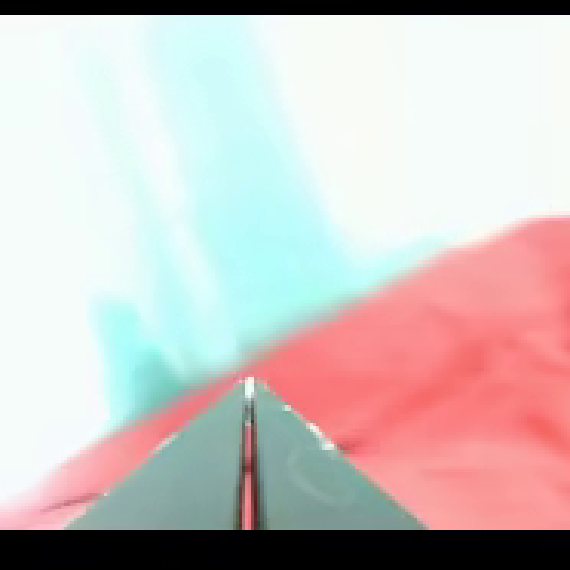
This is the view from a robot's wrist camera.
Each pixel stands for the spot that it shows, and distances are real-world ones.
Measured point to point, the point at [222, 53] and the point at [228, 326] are 13 cm apart.
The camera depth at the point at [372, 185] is 37 cm.
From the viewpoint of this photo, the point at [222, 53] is 36 cm away.
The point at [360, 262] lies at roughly 37 cm from the camera.
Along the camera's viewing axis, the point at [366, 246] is 37 cm out.
